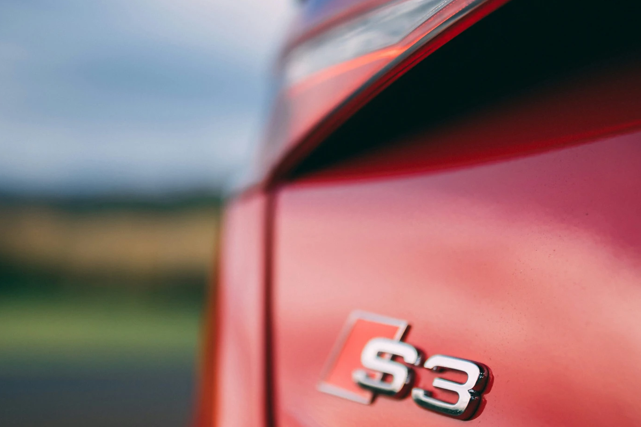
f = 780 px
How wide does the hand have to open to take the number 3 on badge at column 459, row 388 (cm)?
4.0cm.
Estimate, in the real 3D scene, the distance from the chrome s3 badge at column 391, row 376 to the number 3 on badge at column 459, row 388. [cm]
4.2cm.
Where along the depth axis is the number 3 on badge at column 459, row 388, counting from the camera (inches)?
15.7in.
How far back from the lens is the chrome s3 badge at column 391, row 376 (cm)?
42.6cm.
